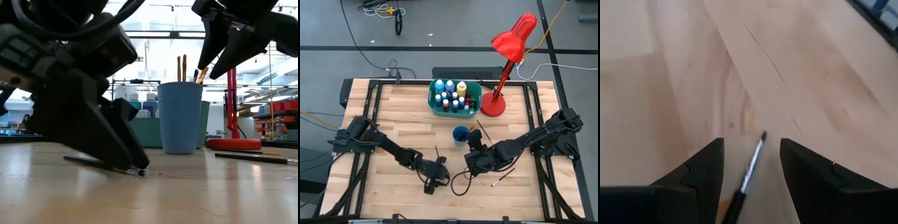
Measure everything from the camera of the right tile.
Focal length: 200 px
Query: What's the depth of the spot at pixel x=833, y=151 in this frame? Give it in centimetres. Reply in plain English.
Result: The range from the camera to the spot at pixel x=833, y=151 is 12.5 cm.
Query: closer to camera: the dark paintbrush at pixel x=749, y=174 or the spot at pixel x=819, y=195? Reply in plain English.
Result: Depth-wise, of the dark paintbrush at pixel x=749, y=174 and the spot at pixel x=819, y=195, the nearer is the spot at pixel x=819, y=195.
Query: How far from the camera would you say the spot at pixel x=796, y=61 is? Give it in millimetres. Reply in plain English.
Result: Measured from the camera, the spot at pixel x=796, y=61 is 160 mm away.
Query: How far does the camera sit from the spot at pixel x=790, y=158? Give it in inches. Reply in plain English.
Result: The z-distance from the camera to the spot at pixel x=790, y=158 is 3.5 in.
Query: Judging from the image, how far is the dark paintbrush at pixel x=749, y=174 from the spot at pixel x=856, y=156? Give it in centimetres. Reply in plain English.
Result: distance from the dark paintbrush at pixel x=749, y=174 to the spot at pixel x=856, y=156 is roughly 6.8 cm
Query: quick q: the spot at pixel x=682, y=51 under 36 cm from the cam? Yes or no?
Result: yes
